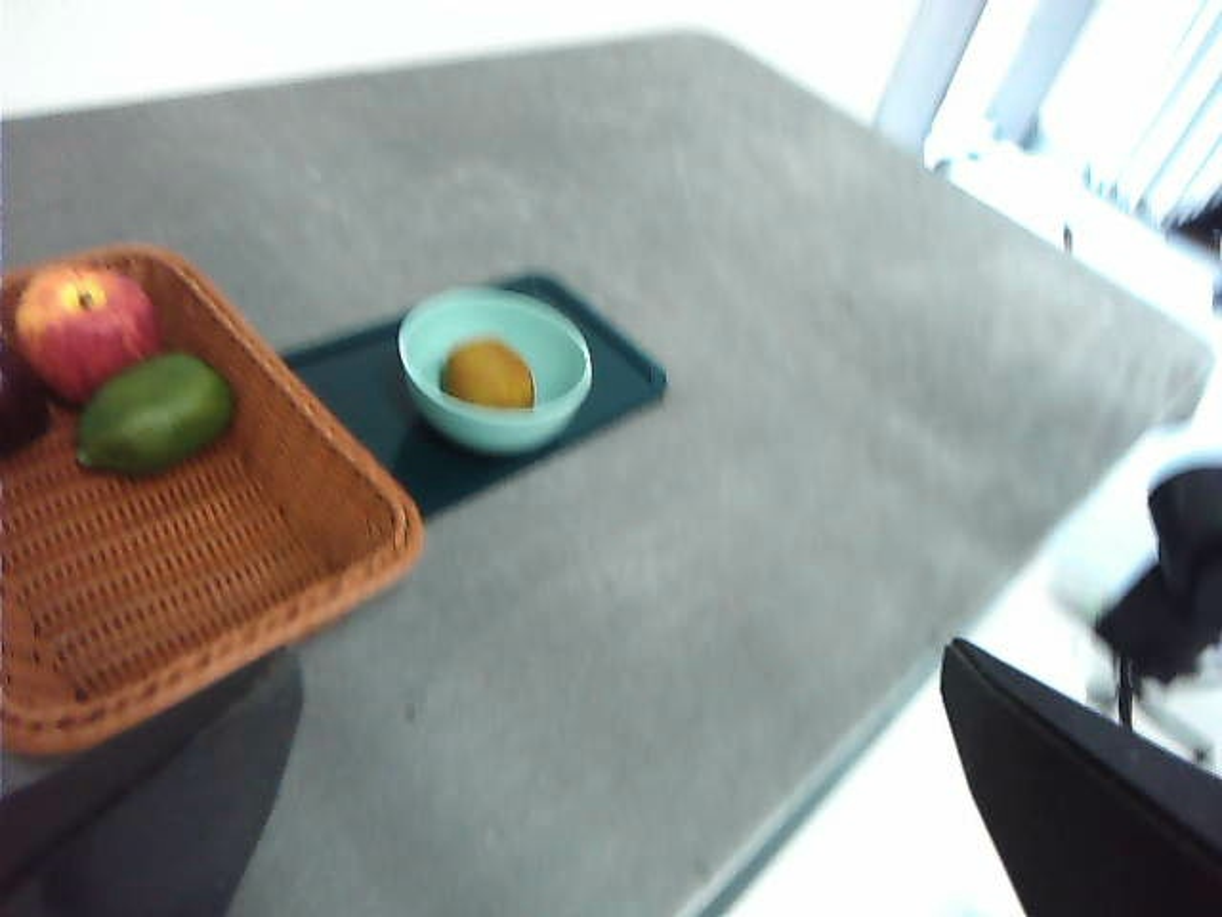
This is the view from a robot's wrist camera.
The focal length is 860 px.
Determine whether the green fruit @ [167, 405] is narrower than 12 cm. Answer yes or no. Yes.
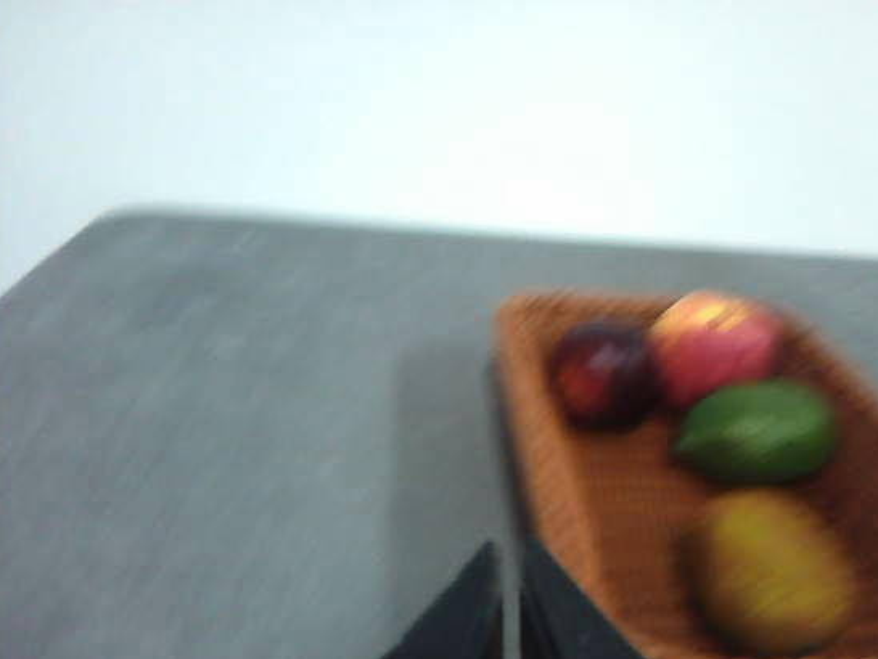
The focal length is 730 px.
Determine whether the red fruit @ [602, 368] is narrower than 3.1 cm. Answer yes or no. No.
